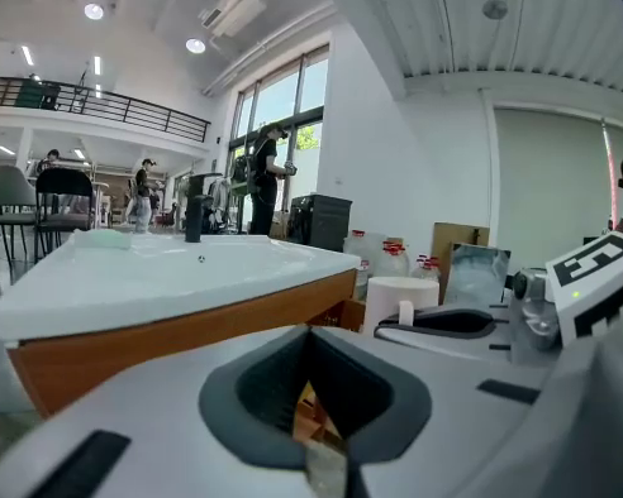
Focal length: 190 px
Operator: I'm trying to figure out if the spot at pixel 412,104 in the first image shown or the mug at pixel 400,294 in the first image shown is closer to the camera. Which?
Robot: the mug at pixel 400,294 in the first image shown
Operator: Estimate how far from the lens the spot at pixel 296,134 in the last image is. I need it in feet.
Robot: 11.2 feet
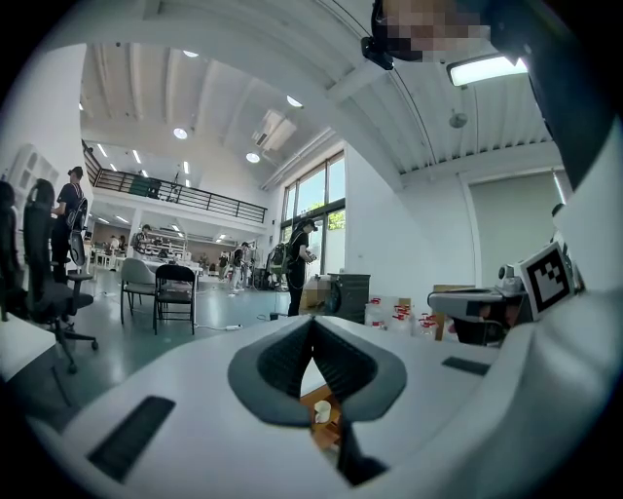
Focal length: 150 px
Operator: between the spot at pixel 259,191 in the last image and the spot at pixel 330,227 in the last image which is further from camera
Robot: the spot at pixel 259,191 in the last image
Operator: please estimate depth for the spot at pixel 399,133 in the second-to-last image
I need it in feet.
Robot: 6.7 feet
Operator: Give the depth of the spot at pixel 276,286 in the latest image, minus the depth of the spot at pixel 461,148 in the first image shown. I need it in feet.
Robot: 10.1 feet
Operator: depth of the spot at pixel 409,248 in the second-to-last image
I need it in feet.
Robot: 7.0 feet
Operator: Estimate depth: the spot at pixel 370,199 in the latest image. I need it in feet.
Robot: 9.1 feet
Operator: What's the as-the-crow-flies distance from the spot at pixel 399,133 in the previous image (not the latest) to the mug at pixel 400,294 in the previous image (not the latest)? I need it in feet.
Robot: 8.6 feet
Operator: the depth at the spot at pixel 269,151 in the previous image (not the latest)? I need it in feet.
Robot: 5.5 feet
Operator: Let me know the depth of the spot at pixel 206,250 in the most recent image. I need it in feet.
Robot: 19.2 feet
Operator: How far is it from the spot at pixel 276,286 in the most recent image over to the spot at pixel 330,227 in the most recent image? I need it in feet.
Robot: 8.7 feet
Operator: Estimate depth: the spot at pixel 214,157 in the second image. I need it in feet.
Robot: 15.5 feet
